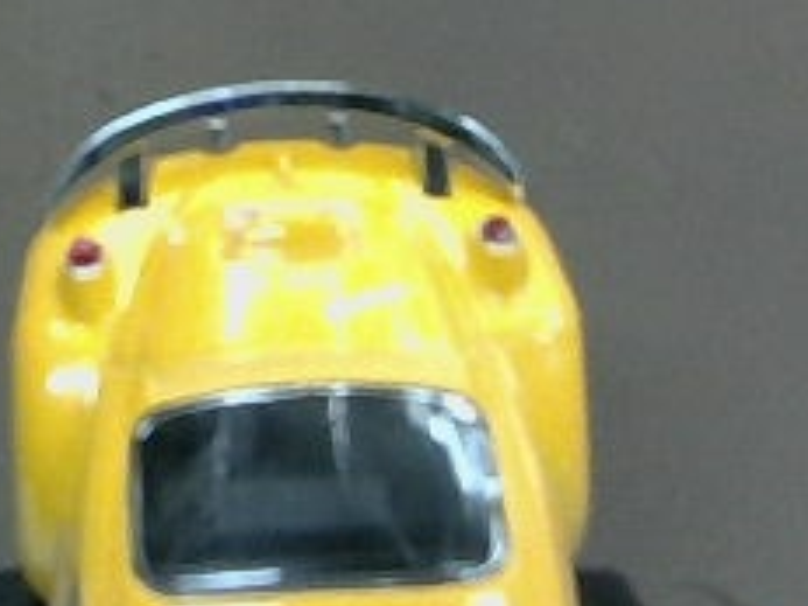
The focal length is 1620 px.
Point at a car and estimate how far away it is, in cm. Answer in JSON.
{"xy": [302, 541], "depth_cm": 11.3}
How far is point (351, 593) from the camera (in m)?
0.110
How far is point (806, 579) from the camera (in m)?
0.221
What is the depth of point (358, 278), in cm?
12.5
